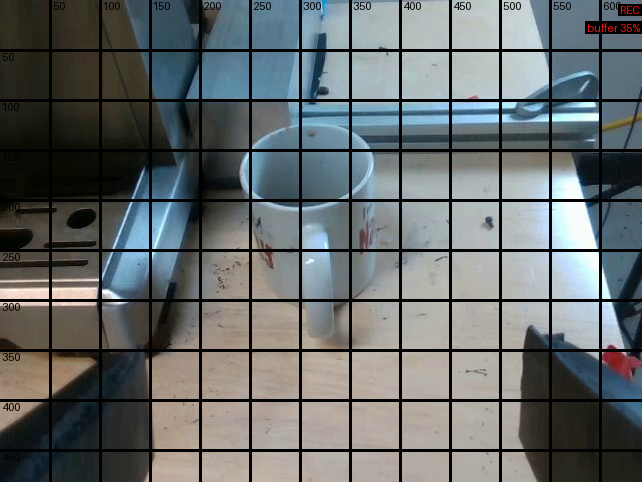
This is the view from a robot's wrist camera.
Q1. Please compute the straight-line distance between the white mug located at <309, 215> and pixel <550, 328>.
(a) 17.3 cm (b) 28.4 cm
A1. a

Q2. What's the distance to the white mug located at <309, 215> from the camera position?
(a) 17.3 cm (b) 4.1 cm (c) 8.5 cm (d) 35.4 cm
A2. d

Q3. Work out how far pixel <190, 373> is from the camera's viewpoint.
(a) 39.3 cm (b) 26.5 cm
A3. a

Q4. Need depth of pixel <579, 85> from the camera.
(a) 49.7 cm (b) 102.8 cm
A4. a

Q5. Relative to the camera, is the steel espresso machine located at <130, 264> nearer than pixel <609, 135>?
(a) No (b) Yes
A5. b

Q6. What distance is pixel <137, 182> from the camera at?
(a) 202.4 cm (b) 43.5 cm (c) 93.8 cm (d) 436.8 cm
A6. b

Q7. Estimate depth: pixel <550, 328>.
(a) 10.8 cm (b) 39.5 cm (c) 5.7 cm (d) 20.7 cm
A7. b

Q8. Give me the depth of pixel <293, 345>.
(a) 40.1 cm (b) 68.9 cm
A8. a

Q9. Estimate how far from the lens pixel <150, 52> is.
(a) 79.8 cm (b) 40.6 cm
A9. b

